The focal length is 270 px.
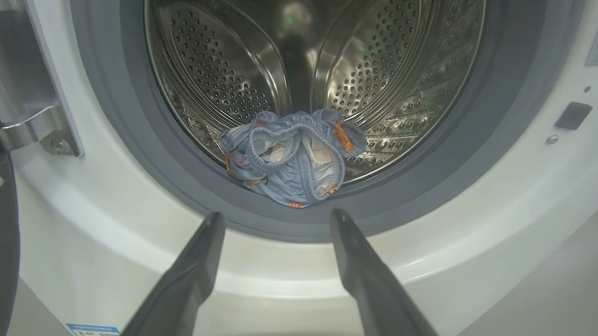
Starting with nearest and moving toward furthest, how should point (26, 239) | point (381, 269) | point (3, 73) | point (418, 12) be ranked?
point (381, 269), point (3, 73), point (26, 239), point (418, 12)

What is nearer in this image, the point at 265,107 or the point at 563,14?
the point at 563,14

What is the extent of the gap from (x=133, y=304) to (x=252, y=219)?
20.3 cm

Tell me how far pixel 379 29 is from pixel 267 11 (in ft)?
0.670

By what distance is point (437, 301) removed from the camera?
339 millimetres

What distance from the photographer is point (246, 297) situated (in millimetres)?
304

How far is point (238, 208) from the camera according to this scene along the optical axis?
0.257 meters

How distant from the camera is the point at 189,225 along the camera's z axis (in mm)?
260

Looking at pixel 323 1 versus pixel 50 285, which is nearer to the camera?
pixel 50 285

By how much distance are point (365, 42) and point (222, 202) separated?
40.8 centimetres

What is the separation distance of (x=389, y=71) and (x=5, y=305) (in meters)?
0.576

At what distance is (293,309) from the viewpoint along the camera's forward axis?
32.8cm

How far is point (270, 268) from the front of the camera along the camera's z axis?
0.994 ft

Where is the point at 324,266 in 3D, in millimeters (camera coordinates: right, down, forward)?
(31, 118, 309)

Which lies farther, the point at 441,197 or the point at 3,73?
the point at 441,197

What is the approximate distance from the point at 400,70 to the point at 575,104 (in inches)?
12.18

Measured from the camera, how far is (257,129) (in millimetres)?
276

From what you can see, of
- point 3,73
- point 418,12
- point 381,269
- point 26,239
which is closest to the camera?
point 381,269

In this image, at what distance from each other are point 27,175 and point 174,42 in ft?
1.236

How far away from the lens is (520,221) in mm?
269

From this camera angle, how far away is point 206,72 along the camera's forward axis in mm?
533

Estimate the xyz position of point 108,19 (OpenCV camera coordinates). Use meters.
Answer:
(-0.116, -0.091, 0.158)

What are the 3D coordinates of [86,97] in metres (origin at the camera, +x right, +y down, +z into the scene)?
(-0.152, -0.051, 0.182)
